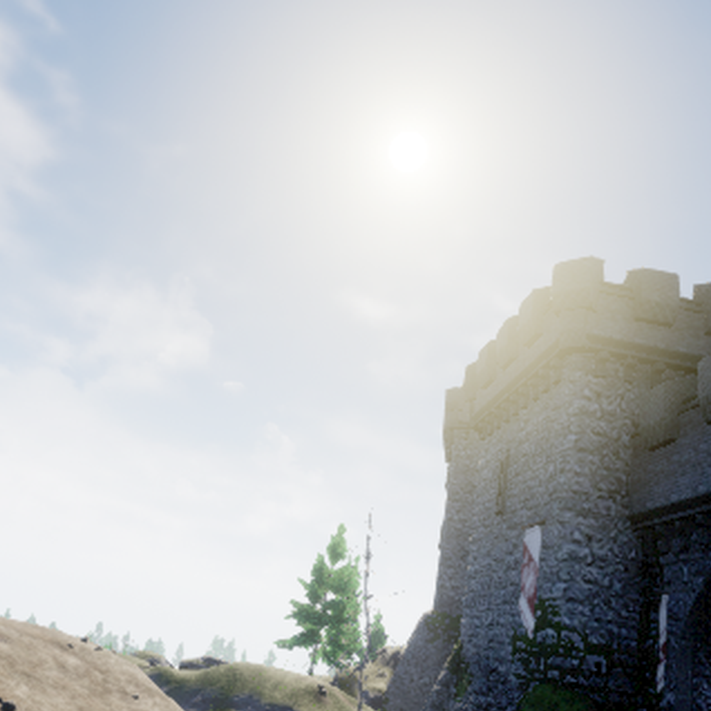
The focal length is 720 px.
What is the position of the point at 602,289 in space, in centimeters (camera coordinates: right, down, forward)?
(843, -205, 2591)

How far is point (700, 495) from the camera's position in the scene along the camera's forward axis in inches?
787

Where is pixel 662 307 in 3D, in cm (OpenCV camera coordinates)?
(1037, -140, 2559)

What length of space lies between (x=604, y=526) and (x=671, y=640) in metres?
4.05

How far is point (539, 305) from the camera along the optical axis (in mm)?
28072

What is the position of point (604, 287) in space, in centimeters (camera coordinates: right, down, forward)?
(857, -214, 2611)

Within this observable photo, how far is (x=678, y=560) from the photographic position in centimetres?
2111

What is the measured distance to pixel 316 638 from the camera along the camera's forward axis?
146 feet

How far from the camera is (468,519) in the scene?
52426mm

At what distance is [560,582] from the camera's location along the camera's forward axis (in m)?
22.4

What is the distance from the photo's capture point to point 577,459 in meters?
24.0

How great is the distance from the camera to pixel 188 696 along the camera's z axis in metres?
30.7

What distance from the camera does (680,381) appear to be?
22.6 metres

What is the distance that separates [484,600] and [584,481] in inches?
307

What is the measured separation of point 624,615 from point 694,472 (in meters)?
5.23

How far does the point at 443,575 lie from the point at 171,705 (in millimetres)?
36334

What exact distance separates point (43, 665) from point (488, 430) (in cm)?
2248
